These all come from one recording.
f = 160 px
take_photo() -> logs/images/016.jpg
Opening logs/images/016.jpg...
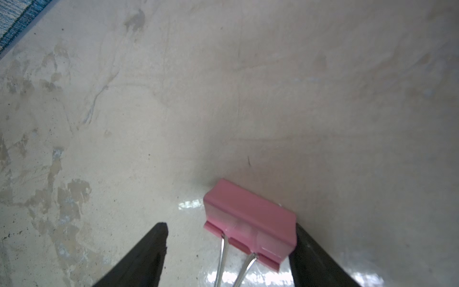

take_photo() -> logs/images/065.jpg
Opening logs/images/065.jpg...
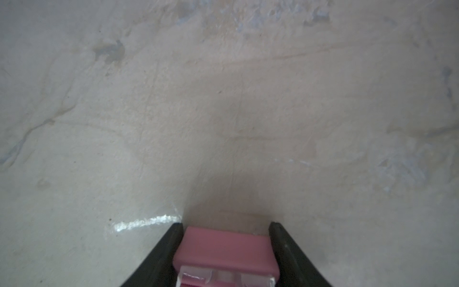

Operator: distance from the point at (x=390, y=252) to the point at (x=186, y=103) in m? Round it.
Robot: 0.15
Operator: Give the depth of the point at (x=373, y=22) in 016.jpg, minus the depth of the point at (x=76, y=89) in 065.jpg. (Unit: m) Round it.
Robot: -0.03
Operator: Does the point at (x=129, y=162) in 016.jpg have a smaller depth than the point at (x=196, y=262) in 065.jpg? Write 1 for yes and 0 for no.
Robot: 0
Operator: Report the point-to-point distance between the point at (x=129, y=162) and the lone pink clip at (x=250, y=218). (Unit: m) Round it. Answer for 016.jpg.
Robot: 0.11
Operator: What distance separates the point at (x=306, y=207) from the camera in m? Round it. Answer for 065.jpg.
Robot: 0.10
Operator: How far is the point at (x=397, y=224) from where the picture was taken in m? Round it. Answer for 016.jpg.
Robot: 0.08
